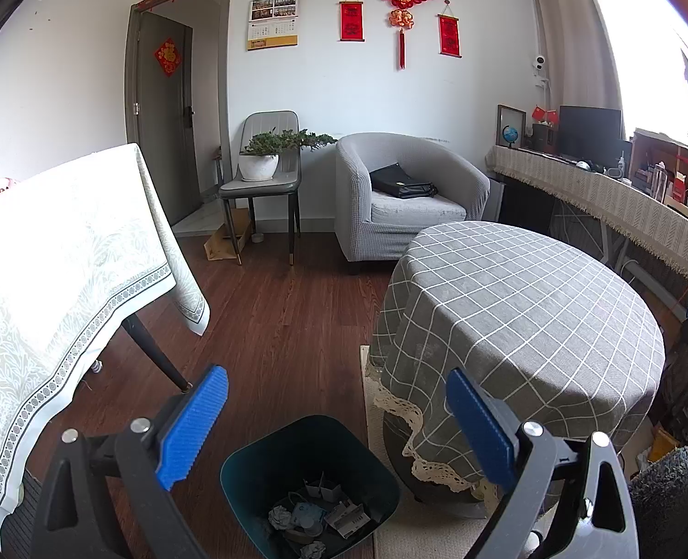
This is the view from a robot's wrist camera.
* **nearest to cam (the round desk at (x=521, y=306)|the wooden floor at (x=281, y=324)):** the round desk
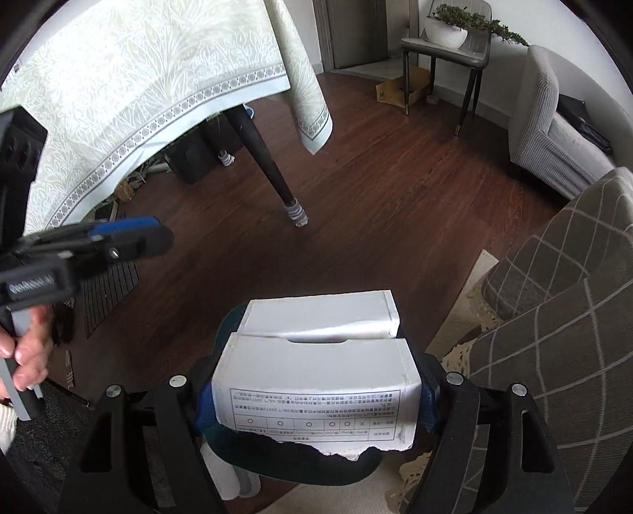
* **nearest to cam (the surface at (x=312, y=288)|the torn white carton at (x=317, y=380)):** the torn white carton at (x=317, y=380)
